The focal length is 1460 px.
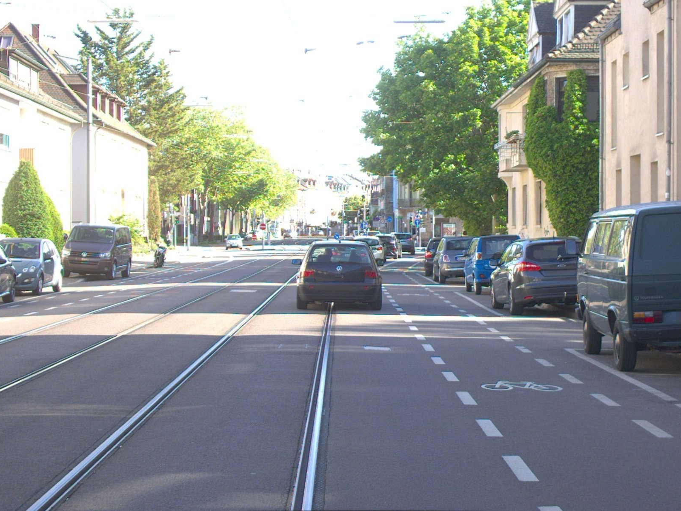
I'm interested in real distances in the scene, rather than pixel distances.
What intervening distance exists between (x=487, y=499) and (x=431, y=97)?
2187 inches

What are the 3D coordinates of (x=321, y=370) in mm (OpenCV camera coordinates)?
(-221, 1313, 16740)

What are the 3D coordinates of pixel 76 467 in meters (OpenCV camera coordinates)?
(-1.75, 1.40, 9.71)

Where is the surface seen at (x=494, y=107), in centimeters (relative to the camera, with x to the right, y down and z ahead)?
(693, -660, 6561)

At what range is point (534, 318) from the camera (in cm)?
2790

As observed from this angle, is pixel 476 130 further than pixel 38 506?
Yes

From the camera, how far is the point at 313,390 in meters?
14.5

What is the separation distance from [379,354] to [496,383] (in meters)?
3.67

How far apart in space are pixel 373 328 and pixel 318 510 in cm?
1580

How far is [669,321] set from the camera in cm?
1576

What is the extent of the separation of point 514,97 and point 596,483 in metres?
54.4

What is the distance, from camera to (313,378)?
1566cm

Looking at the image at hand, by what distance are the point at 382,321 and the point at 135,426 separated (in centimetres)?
1427

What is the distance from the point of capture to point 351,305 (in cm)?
2867

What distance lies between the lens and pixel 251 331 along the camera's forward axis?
76.5 ft

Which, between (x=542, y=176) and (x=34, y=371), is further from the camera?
(x=542, y=176)

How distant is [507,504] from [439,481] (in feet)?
2.78

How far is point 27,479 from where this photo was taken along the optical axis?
9.10m

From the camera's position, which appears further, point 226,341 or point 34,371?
point 226,341

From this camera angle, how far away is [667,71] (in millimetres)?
31706

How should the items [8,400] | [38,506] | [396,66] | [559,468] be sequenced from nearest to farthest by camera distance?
[38,506] < [559,468] < [8,400] < [396,66]

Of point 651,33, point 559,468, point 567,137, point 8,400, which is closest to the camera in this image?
point 559,468

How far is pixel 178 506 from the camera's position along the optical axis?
8.33 metres
